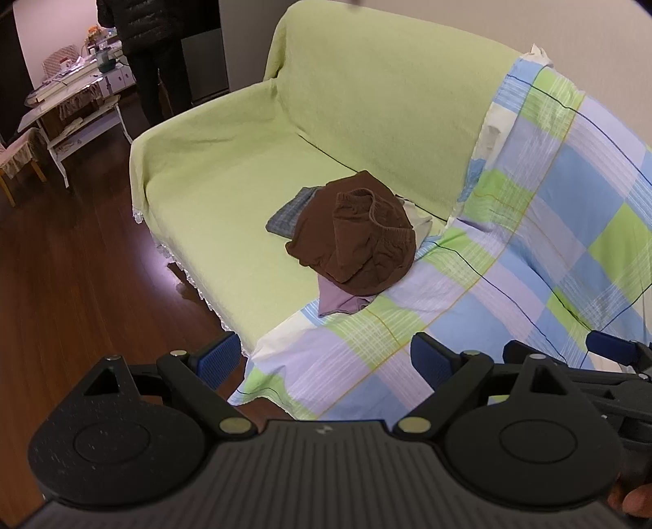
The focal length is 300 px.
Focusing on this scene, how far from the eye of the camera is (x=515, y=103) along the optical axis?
1.507 ft

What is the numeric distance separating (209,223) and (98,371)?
765 mm

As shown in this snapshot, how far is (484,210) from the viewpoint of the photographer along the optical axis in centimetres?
67.5

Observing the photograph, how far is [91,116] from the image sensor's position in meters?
1.511

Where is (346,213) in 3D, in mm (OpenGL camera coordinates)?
(41, 111, -651)

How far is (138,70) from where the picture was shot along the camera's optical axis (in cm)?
128.1

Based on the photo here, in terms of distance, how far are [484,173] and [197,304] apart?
1.084 metres

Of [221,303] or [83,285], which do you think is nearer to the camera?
[221,303]

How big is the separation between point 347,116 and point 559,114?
59.5cm

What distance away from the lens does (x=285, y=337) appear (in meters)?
0.590

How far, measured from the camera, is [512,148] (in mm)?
528

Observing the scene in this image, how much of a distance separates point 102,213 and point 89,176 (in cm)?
55.4

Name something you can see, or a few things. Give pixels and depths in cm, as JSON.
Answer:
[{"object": "light green cover", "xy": [228, 195], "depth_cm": 83.8}, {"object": "grey-blue checked garment", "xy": [285, 216], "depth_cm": 75.4}]

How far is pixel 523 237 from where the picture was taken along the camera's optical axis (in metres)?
0.639

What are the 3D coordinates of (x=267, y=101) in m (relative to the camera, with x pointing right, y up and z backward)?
(-0.227, 0.610, -1.003)

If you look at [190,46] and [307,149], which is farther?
[190,46]

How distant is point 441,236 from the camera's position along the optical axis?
27.53 inches

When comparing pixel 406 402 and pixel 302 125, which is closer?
pixel 406 402
